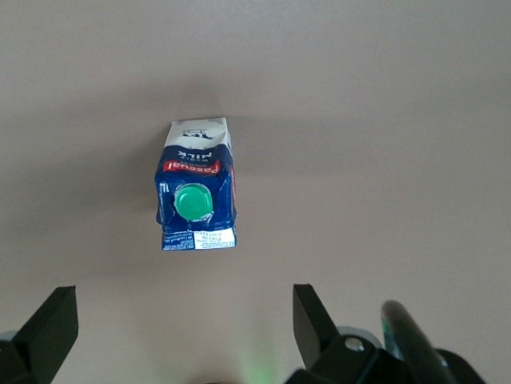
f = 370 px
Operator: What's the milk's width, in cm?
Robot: 7.0 cm.
